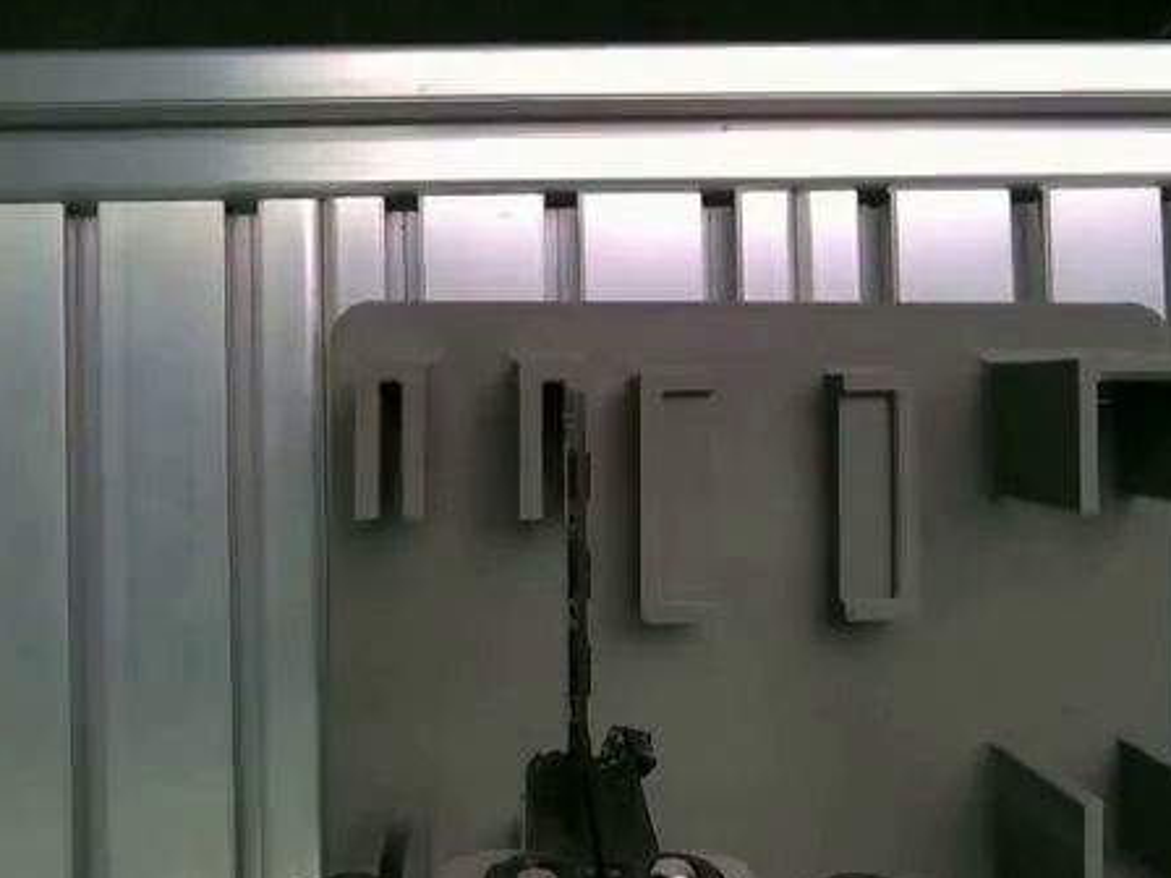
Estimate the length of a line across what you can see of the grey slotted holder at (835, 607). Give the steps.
Physical size ≈ 20.7 cm
Opposite edges: (328, 633), (1169, 633)
Size in pixels = 1169 - 328 = 841 px
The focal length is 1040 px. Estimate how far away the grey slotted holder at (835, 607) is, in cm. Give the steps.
Depth = focal length * physical size / size in pixels = 1040 * 20.7 / 841 = 25.6 cm
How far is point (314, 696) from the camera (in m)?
0.253
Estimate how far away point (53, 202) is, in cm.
25.5
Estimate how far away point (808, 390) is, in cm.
25.3
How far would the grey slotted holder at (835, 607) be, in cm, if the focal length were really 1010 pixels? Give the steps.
Depth = focal length * physical size / size in pixels = 1010 * 20.7 / 841 = 24.9 cm
